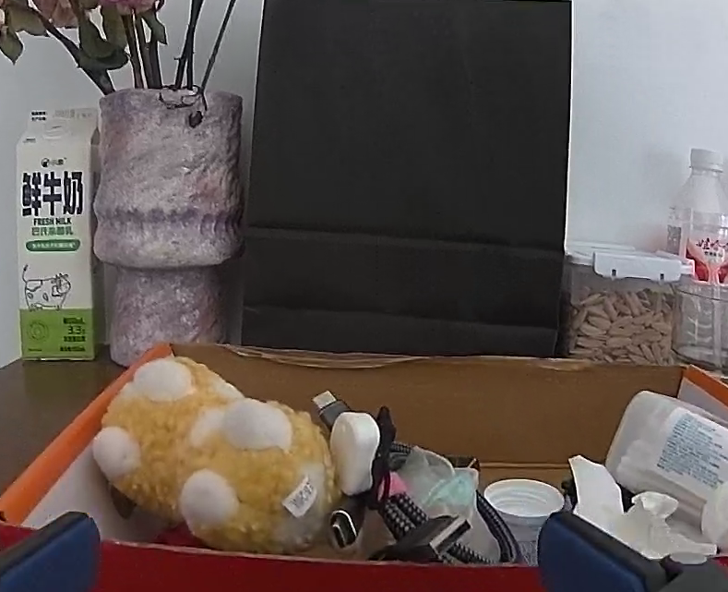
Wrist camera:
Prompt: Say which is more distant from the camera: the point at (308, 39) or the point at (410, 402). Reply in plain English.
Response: My answer is the point at (308, 39).

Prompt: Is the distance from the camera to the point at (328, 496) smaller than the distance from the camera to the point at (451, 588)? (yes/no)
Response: no

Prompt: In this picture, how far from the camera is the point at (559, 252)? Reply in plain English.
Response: The depth is 524 mm.

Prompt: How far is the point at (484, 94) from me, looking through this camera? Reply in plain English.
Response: Roughly 516 mm from the viewpoint.

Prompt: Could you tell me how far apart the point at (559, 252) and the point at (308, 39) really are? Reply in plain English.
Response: Approximately 260 mm.

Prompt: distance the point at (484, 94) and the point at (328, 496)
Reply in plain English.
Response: Around 384 mm, point to point.

